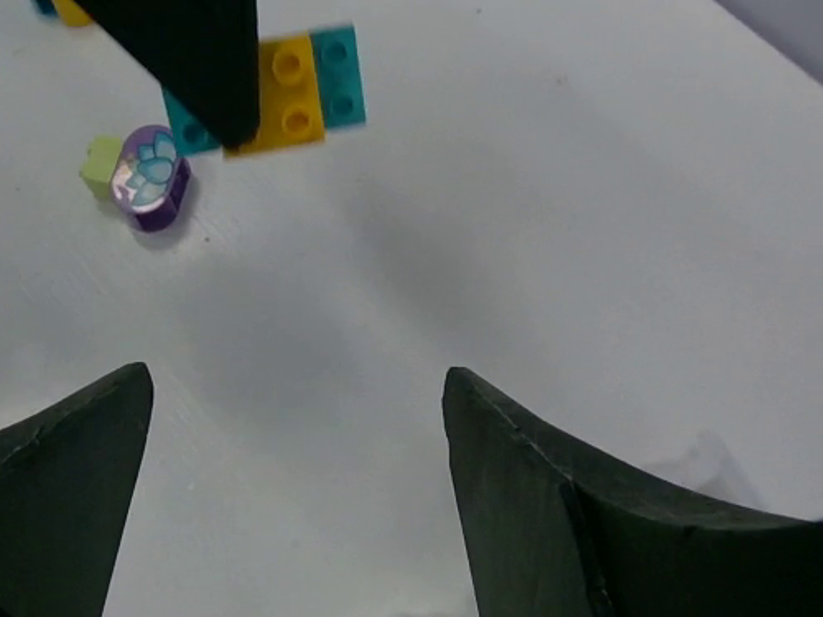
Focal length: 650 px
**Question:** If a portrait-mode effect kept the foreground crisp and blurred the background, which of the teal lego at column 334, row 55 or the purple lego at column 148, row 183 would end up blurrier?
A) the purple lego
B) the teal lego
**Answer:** A

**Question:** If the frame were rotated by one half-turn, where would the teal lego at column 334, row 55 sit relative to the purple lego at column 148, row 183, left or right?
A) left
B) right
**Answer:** A

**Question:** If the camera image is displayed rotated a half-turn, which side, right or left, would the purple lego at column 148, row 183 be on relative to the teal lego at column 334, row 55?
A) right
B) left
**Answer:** A

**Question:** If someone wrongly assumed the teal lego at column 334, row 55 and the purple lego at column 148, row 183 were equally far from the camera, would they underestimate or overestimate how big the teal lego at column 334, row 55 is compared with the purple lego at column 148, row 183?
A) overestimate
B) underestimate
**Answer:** A

